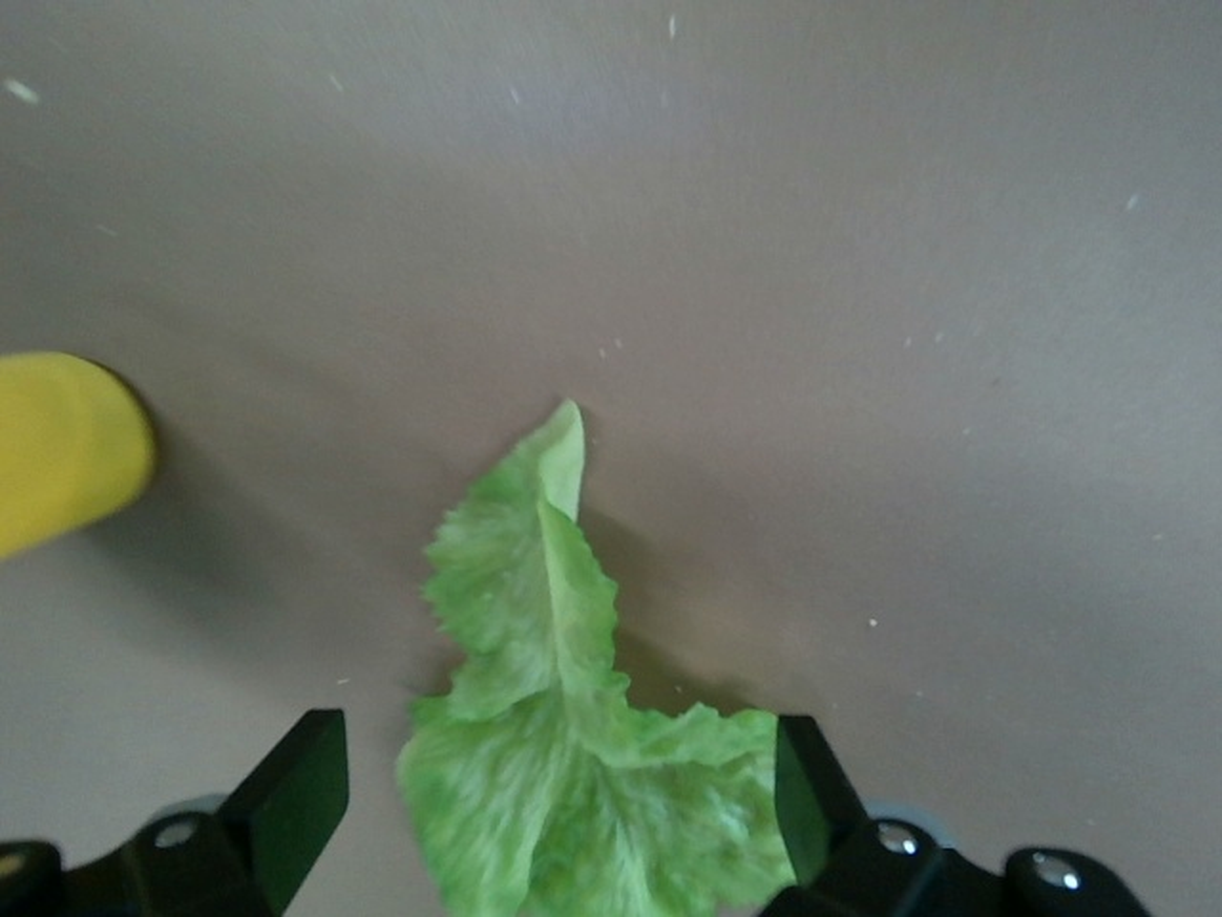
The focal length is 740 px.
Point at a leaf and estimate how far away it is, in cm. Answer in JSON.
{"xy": [558, 801], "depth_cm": 21.1}
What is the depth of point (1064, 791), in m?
0.210
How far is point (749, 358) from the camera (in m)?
0.188
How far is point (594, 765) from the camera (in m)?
0.209
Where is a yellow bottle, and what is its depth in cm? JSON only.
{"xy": [79, 449], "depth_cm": 18.3}
